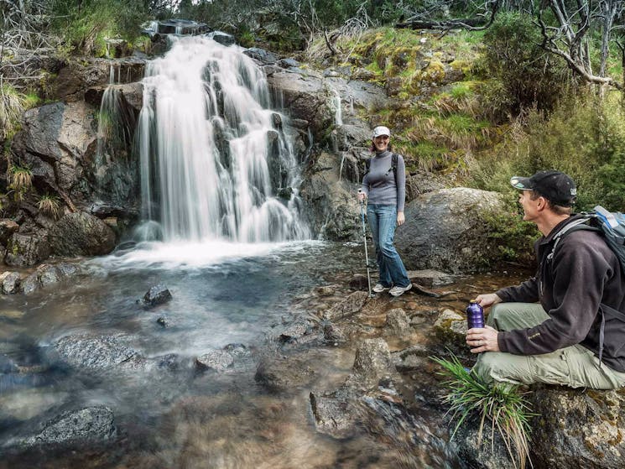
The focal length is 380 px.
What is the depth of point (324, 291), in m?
6.719
